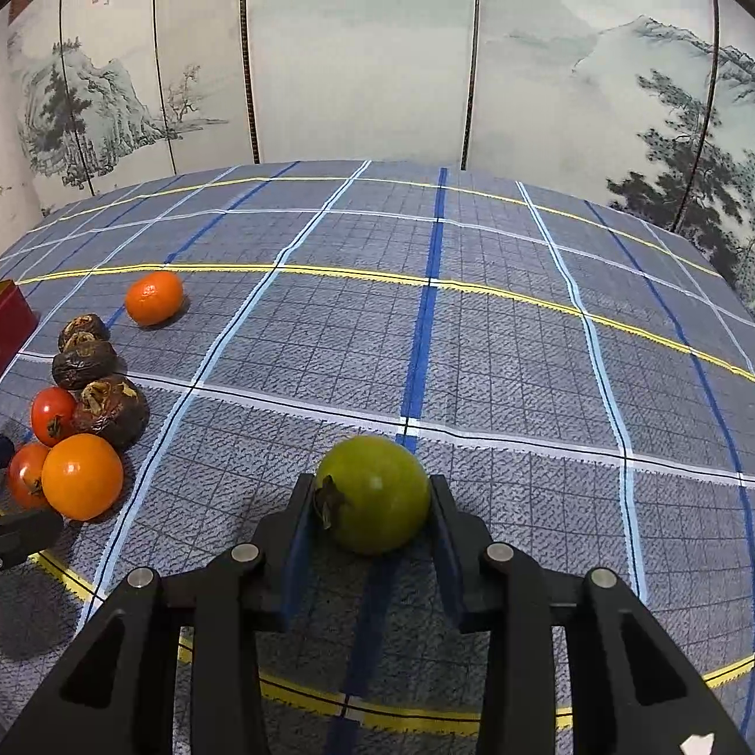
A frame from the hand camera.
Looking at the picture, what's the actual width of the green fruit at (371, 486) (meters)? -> 0.033
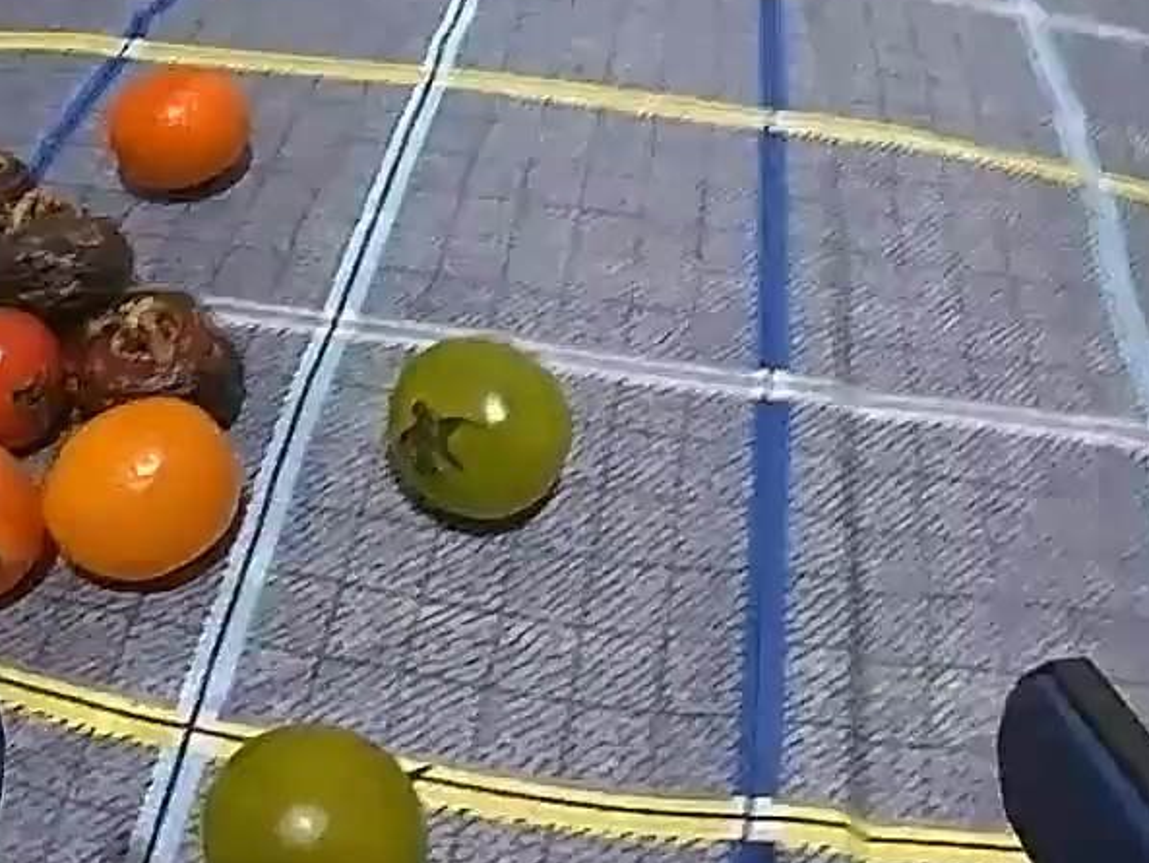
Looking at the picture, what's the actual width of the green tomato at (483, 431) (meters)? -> 0.036
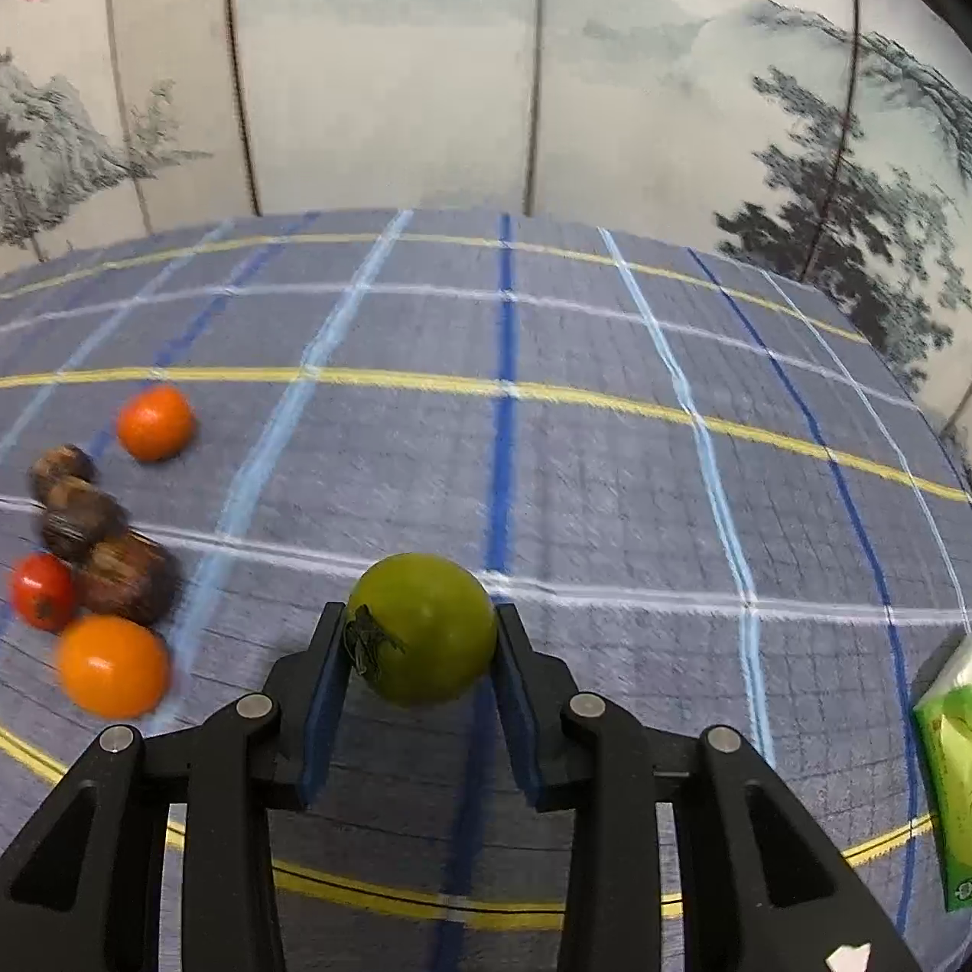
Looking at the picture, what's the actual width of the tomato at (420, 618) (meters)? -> 0.034
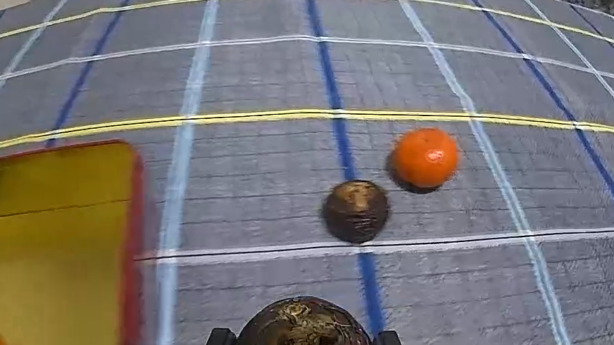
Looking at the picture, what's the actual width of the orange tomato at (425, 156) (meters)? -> 0.039
